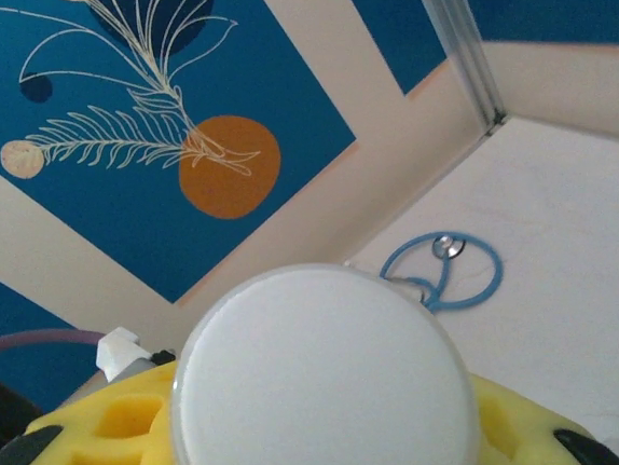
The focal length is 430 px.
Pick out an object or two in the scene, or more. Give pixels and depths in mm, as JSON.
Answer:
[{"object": "bottle", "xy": [324, 384], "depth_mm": 55}]

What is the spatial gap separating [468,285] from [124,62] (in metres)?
0.530

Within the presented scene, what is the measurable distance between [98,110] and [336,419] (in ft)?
1.946

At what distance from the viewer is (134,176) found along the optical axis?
59.3cm

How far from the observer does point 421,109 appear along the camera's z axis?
732mm

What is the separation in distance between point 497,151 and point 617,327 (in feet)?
1.135

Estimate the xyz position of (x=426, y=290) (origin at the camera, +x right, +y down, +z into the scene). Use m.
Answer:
(0.159, 0.079, 0.582)

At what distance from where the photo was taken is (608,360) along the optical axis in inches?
16.35

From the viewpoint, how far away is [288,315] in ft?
0.203

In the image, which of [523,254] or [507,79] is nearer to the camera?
[523,254]

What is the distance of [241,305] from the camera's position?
0.063 metres

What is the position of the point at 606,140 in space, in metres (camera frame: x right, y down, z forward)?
(0.409, -0.126, 0.586)

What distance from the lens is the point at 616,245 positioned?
0.484 meters

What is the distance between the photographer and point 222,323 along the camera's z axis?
0.201 feet

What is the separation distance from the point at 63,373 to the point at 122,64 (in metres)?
0.481

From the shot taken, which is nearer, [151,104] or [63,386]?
[151,104]

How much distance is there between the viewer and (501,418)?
66mm

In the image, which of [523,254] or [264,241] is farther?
[264,241]
